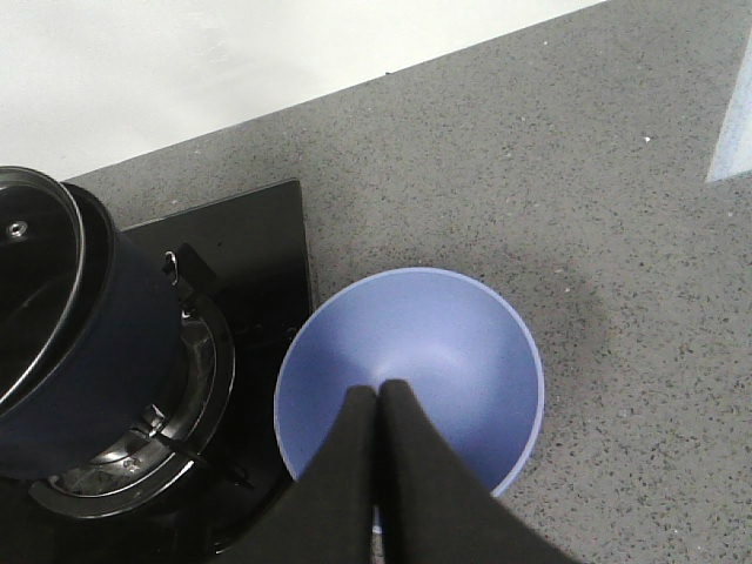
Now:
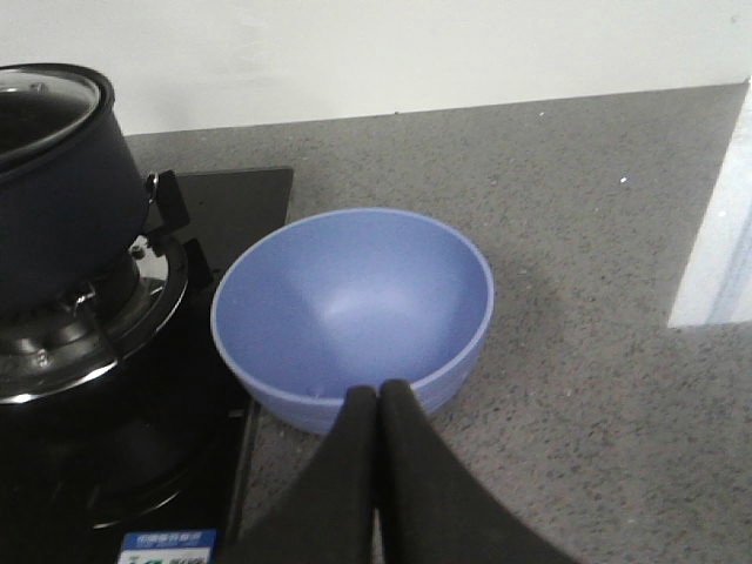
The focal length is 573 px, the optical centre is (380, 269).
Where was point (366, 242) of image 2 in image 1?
[398, 297]
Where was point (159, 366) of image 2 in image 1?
[236, 447]
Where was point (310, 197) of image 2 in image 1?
[324, 212]
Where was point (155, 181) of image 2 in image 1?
[174, 260]
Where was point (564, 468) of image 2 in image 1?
[632, 500]
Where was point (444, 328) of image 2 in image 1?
[494, 373]
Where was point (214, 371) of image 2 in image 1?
hidden
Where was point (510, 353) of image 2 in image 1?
[561, 375]
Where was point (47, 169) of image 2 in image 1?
[84, 348]
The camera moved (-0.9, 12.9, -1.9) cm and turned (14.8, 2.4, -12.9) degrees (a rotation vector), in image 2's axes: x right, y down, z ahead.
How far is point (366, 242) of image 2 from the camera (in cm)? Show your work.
Same point in image 1: (398, 297)
Lens distortion: small
Corrected for the turn = (398, 297) rotated by (-14.8, -2.4, 12.9) degrees = (350, 450)
Disparity in y = 450 - 242 = 208 px
Pixels from centre = 450 - 269 = 181 px
Depth = (focal length * move down - pixels from centre * move ahead) / disparity = (573 * 12.9 - 181 * (-1.9)) / 208 = (7391.7 - (-343.9)) / 208 = 7735.6 / 208 = 37.2 cm
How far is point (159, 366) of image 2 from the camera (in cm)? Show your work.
Same point in image 1: (236, 447)
Lens distortion: small
Corrected for the turn = (236, 447) rotated by (-14.8, -2.4, 12.9) degrees = (132, 583)
Disparity in y = 583 - 366 = 217 px
Pixels from centre = 583 - 269 = 314 px
Depth = (focal length * move down - pixels from centre * move ahead) / disparity = (573 * 12.9 - 314 * (-1.9)) / 217 = (7391.7 - (-596.6)) / 217 = 7988.3 / 217 = 36.8 cm
